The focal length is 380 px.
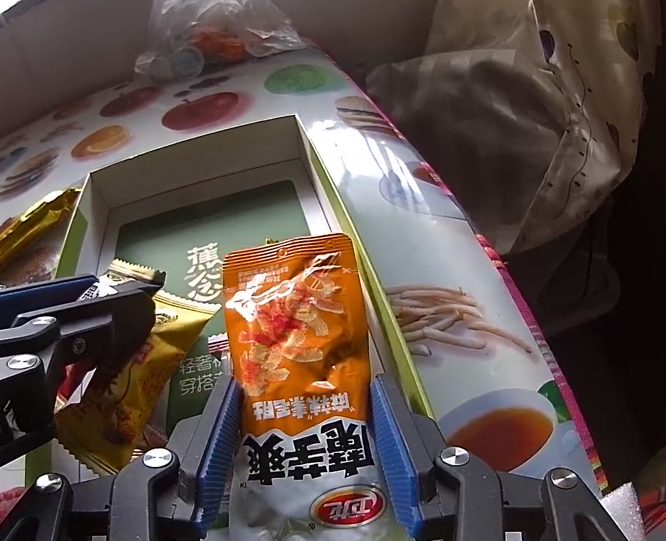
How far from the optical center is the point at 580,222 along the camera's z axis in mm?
430

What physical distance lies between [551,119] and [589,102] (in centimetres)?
7.1

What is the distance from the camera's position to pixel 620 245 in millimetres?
526

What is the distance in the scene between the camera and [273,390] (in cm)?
11.3

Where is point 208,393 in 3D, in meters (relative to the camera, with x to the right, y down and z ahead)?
(-0.052, 0.052, 0.148)

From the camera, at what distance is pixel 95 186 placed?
21.5cm

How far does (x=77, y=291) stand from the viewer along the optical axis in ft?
0.42

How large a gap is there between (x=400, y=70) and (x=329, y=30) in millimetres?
136

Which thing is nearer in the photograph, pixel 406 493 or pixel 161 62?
pixel 406 493

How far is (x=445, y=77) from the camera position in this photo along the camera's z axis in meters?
0.48

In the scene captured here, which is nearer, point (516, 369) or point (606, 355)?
point (516, 369)

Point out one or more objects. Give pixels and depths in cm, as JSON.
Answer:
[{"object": "orange pouch", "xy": [297, 336], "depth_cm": 12.6}]

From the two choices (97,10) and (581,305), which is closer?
(97,10)

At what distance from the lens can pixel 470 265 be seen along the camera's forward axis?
185 mm

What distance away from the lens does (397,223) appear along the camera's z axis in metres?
0.21

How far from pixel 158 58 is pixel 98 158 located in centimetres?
20.2

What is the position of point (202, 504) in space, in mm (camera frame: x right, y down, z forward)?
(-27, 49, 64)

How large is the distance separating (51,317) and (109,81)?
0.60 meters
